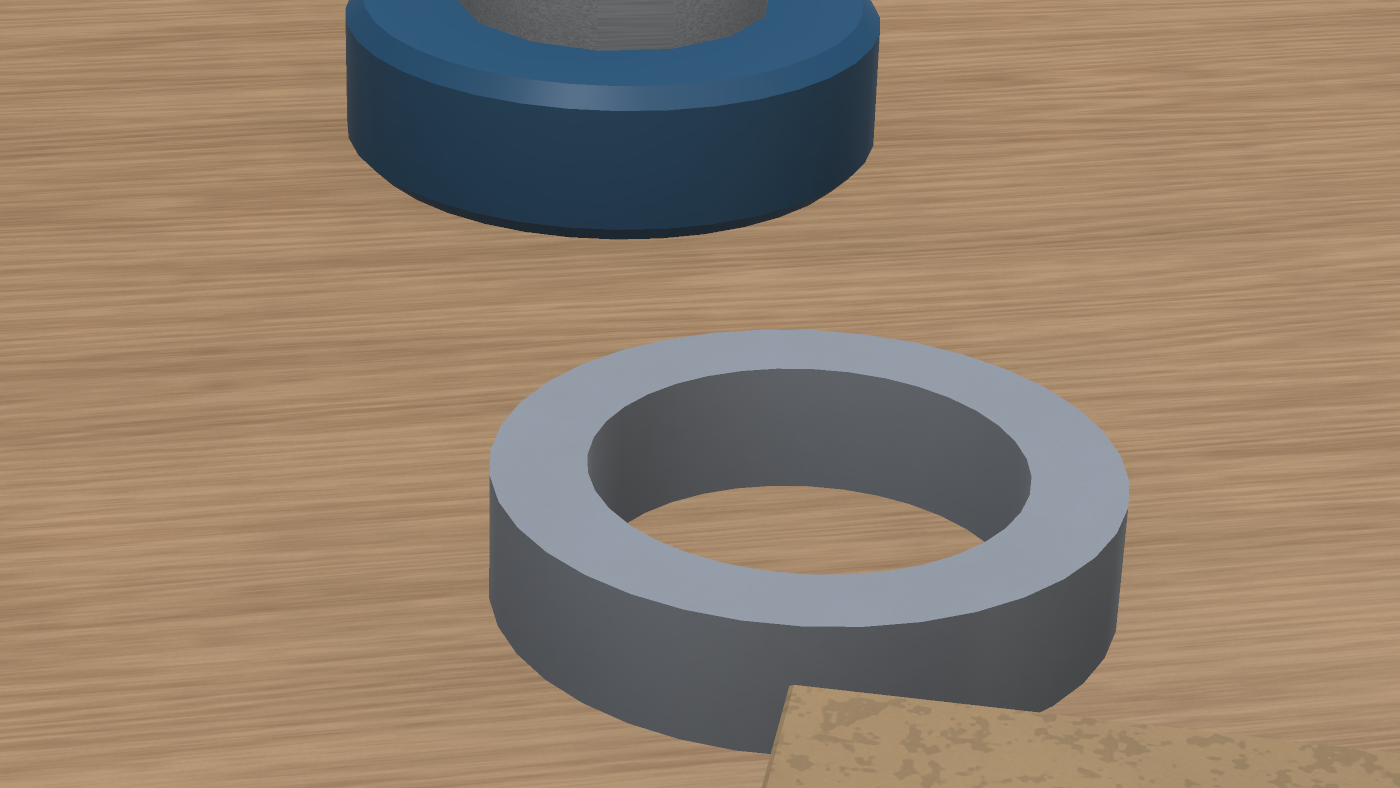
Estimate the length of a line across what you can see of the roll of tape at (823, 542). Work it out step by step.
Actual span ~ 10.6 cm
Endpoints: (489, 542), (1124, 542)
Span in the image = 1124 - 489 = 635 px
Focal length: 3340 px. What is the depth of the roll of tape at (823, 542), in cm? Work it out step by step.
Distance = focal length * actual span / span in the image = 3340 * 10.6 / 635 = 55.8 cm
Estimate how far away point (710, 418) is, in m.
0.606
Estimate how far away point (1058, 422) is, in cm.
58.9
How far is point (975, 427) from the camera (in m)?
0.594
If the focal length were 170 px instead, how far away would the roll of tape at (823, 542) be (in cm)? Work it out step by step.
Distance = focal length * actual span / span in the image = 170 * 10.6 / 635 = 2.8 cm
